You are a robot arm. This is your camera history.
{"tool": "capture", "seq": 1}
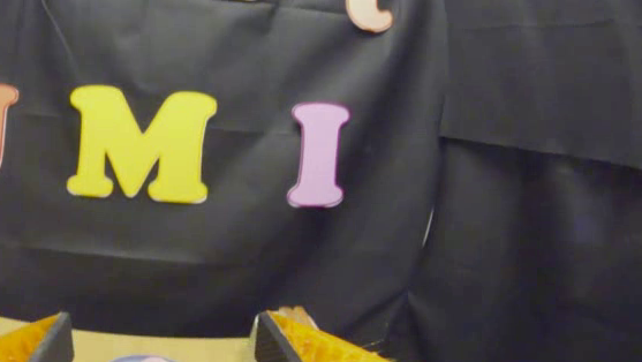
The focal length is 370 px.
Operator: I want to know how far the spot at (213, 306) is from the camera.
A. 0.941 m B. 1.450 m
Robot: A.
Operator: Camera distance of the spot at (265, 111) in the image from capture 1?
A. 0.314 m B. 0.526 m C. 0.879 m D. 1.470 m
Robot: C.
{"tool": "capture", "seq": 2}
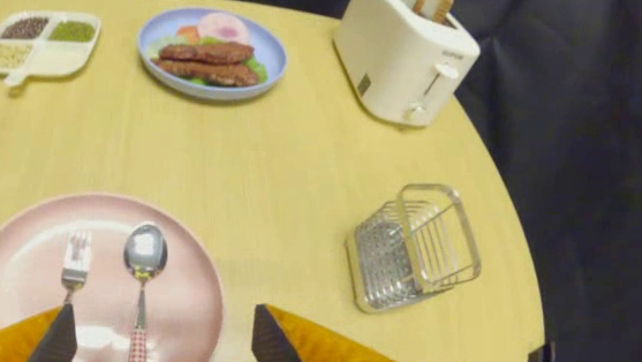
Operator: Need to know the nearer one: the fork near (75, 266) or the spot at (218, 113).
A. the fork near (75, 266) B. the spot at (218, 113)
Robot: A.
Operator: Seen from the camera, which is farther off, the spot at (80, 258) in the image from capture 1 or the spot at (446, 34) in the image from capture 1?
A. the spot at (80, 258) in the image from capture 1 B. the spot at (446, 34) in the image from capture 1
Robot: B.
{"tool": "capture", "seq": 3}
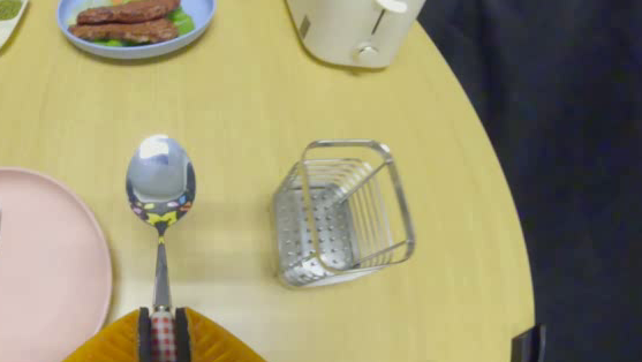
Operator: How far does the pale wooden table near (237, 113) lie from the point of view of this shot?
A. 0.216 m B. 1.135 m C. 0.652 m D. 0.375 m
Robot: D.
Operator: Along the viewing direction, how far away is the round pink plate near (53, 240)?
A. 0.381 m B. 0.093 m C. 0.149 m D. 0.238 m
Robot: D.
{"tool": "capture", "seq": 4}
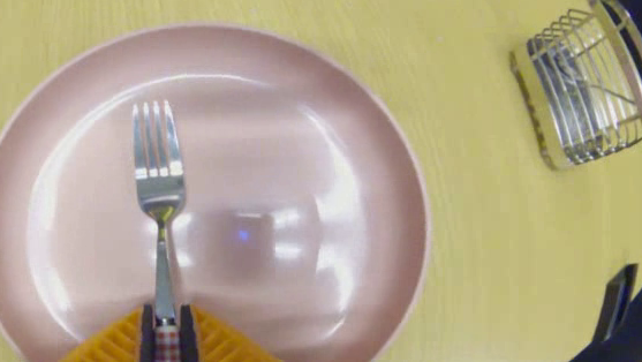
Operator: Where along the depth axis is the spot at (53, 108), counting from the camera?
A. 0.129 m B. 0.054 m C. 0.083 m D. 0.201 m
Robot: A.
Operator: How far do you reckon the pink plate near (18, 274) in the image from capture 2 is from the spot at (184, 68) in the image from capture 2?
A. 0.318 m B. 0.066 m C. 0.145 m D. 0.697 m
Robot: A.
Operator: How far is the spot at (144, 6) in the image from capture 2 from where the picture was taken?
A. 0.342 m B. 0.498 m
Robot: B.
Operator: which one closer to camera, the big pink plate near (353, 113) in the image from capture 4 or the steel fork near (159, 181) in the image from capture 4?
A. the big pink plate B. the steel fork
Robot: B.
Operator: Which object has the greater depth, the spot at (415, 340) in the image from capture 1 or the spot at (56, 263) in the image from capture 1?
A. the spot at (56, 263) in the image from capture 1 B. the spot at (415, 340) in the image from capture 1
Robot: B.
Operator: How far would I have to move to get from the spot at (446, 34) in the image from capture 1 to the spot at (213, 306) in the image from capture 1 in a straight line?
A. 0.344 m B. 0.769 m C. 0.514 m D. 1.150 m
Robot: D.
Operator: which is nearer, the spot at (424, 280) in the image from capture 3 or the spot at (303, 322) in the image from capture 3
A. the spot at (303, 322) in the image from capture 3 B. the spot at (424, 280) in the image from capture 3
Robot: A.
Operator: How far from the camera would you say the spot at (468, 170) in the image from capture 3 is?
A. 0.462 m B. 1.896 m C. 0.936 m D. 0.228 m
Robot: A.
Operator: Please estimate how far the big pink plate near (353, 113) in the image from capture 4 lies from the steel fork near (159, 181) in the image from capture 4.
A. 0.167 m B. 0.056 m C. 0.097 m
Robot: C.
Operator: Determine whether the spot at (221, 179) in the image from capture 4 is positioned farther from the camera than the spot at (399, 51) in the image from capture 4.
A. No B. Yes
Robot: A.
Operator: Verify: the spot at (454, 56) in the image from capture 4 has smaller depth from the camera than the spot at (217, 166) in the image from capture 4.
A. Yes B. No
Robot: B.
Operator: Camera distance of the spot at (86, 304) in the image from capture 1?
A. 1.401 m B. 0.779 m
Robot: B.
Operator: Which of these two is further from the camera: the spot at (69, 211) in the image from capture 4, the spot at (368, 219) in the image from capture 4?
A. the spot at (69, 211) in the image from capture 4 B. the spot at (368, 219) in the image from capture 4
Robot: B.
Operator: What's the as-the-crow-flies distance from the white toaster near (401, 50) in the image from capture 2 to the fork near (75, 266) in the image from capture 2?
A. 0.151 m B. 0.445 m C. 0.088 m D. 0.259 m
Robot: B.
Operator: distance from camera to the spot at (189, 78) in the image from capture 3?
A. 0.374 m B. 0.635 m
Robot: A.
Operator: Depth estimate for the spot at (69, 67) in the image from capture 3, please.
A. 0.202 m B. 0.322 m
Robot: B.
